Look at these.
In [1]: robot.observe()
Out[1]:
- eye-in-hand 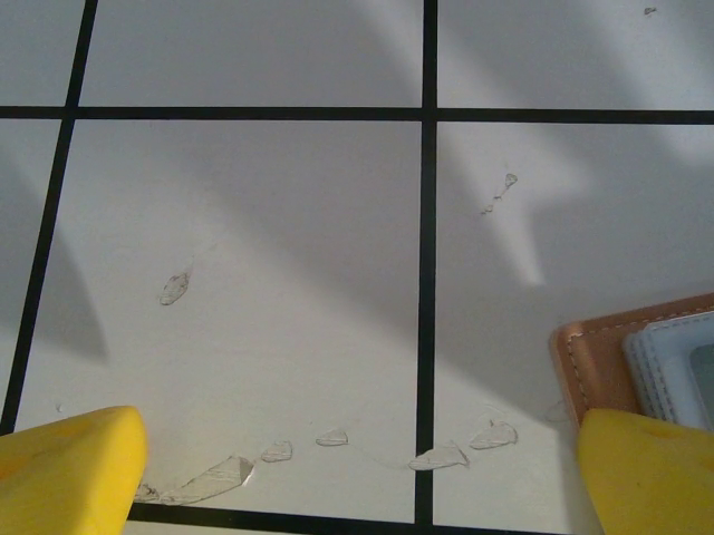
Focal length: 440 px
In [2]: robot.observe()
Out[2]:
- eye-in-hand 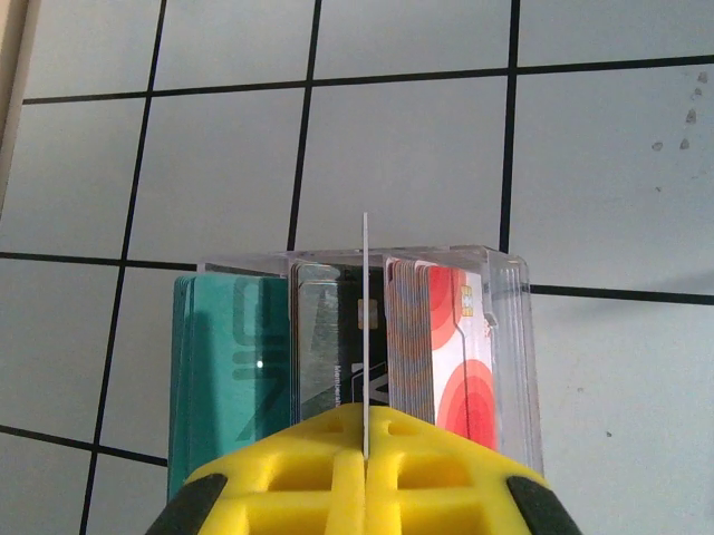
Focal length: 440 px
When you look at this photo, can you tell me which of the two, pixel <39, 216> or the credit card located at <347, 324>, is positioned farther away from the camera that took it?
Pixel <39, 216>
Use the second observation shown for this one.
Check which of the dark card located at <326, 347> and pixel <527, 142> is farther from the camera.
Pixel <527, 142>
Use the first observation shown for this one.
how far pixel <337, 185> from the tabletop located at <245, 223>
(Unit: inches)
1.0 inches
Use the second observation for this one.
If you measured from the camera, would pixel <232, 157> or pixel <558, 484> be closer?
Pixel <558, 484>
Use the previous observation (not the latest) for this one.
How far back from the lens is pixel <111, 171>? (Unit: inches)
4.6 inches
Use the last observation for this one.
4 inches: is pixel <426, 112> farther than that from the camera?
Yep
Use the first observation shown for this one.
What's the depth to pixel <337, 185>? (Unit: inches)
4.4 inches
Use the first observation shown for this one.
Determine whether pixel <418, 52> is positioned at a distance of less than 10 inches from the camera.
Yep
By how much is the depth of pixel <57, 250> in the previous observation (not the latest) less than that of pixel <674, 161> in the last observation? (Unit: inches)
2.6 inches
